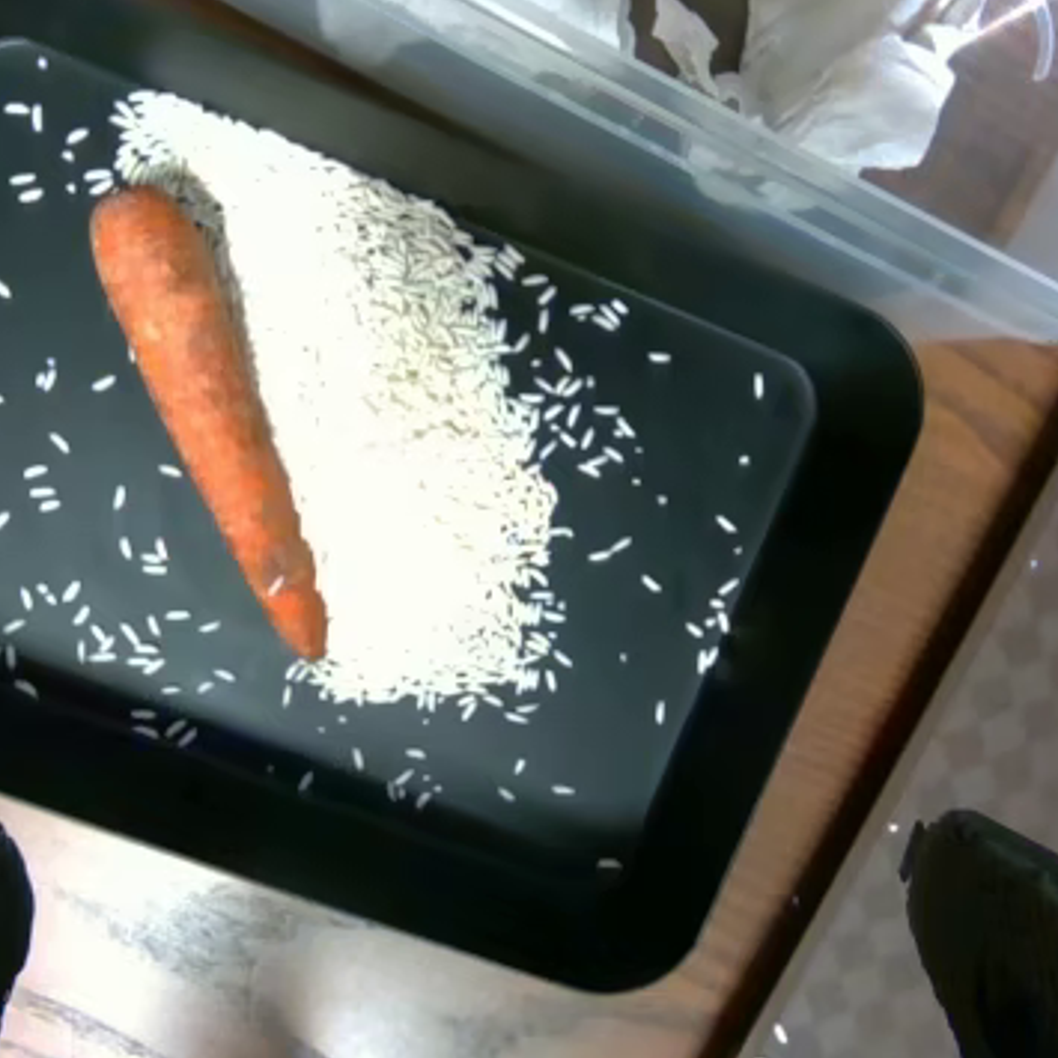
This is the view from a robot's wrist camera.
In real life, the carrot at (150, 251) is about 12.5 cm long.
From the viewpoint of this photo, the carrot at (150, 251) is 23.5 cm away.
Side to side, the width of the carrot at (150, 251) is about 2.4 cm.
